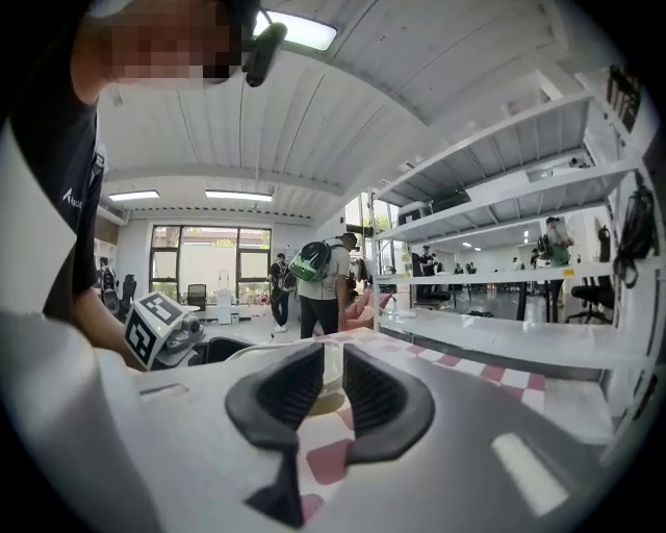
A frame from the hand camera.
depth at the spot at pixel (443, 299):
6.5 feet
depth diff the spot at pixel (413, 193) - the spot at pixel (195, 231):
-6.5 feet
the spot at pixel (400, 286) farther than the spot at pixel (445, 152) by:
15.5 feet
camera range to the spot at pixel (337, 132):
5.6 feet
